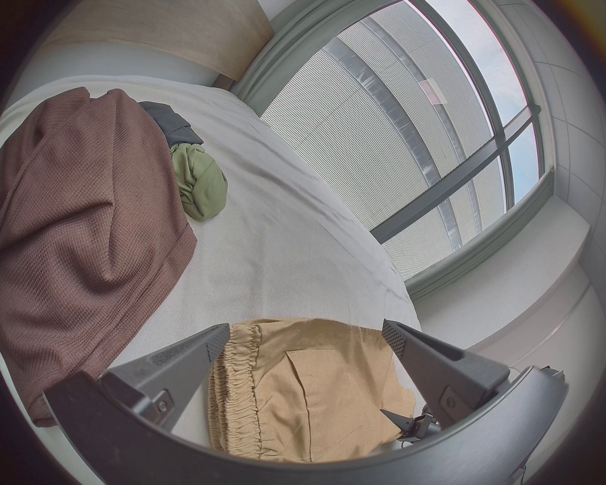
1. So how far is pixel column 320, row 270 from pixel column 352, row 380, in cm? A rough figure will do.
It comes to 23 cm.
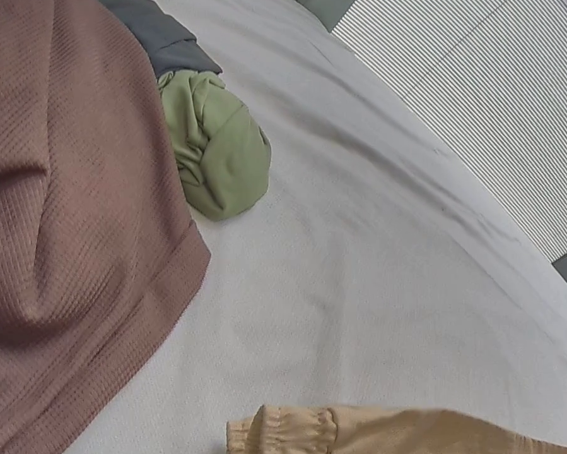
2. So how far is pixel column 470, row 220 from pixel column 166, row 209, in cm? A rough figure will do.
It comes to 55 cm.
